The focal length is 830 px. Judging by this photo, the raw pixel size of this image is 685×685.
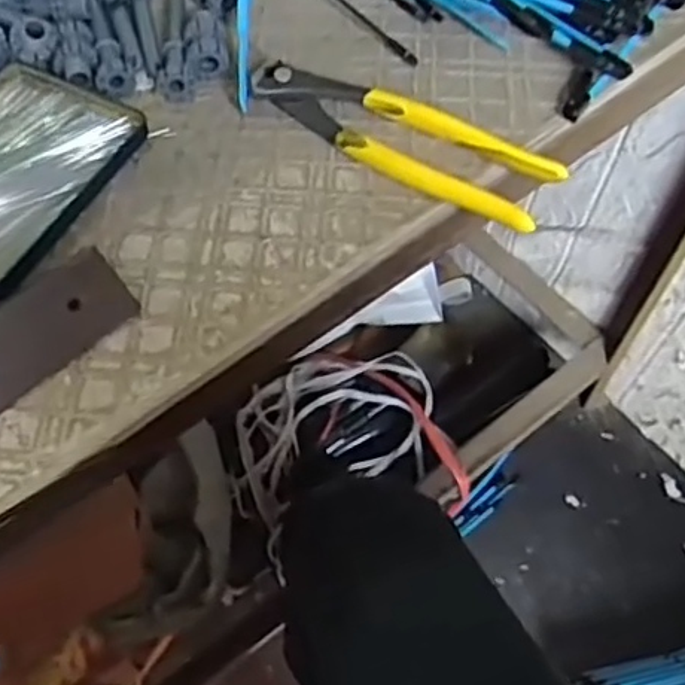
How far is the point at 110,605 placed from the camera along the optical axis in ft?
3.33

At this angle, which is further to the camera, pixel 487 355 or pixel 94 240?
pixel 487 355

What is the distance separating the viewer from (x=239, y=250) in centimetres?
39.7

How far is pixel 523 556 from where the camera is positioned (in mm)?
1123

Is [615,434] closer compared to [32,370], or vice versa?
[32,370]

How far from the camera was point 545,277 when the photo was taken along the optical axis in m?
1.20

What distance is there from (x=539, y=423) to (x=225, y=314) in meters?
0.85

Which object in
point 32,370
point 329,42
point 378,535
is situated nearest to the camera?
point 32,370

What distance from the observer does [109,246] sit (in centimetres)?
39.8

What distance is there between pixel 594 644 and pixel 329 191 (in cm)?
84.6

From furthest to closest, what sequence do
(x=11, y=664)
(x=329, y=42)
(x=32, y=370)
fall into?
1. (x=11, y=664)
2. (x=329, y=42)
3. (x=32, y=370)

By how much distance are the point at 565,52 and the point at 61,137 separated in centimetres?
27.7

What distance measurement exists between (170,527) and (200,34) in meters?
0.71

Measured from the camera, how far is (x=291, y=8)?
48.9 centimetres

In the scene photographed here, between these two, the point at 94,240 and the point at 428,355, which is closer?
the point at 94,240

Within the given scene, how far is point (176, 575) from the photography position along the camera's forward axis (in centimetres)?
101.0

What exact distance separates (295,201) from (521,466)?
84.1cm

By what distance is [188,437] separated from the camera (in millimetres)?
1058

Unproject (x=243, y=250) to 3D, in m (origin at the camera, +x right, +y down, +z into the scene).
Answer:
(-0.048, -0.044, 0.398)

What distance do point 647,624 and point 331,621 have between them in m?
0.68

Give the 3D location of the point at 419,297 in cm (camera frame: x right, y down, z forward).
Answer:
(10.1, -6.1, 111.9)

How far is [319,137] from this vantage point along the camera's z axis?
43.3 cm

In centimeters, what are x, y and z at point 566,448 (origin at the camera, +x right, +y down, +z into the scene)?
(30.8, 14.6, 119.1)
